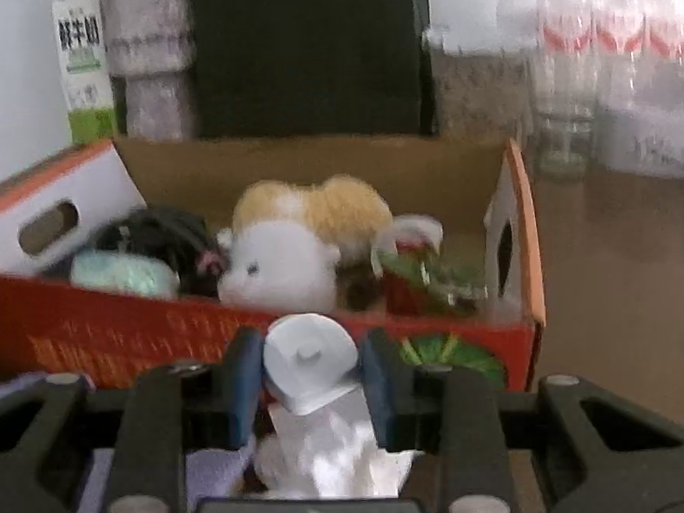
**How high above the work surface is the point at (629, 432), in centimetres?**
Its height is 13.4 centimeters.

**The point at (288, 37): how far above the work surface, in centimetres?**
Its height is 12.4 centimeters.

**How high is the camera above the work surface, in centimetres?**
It's 19.6 centimeters up.

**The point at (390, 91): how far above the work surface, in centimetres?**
It's 6.6 centimeters up.

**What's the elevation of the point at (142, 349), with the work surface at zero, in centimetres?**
It's 4.5 centimeters up.

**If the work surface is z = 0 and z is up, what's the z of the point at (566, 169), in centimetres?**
It's 0.0 centimeters up.

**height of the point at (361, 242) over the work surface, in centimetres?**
It's 3.0 centimeters up.

